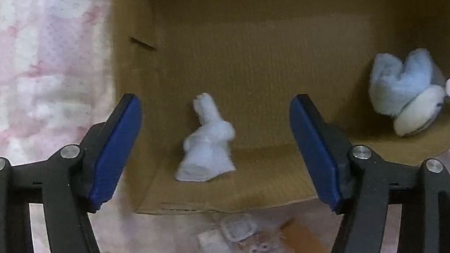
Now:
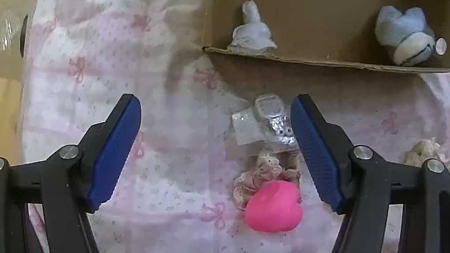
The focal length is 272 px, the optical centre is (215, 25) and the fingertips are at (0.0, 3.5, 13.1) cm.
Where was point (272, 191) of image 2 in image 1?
out of view
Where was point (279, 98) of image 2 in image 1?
[249, 216]
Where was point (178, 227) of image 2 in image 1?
out of view
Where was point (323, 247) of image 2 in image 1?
out of view
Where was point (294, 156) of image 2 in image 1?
out of view
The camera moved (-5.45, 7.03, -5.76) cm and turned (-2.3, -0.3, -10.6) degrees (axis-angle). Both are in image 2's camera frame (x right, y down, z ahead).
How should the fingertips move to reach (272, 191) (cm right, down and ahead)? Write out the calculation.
Match in image 1: out of view, so can't triangulate
Estimated depth: about 17.0 cm
Right of the camera: about 4.2 cm
Down from the camera: about 12.2 cm
From the fingertips = (right, down, depth) - fingertips = (4.2, 12.2, 17.0) - (0.0, 3.5, 13.1) = (4.2, 8.7, 3.9) cm
Between the fingers? no
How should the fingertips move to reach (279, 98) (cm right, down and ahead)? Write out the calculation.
Match in image 1: (249, 216)
Lens distortion: too large to triangulate
Estimated depth: about 22.4 cm
Right of the camera: about 5.5 cm
Down from the camera: about 6.3 cm
From the fingertips = (right, down, depth) - fingertips = (5.5, 6.3, 22.4) - (0.0, 3.5, 13.1) = (5.5, 2.8, 9.3) cm
Between the fingers? no
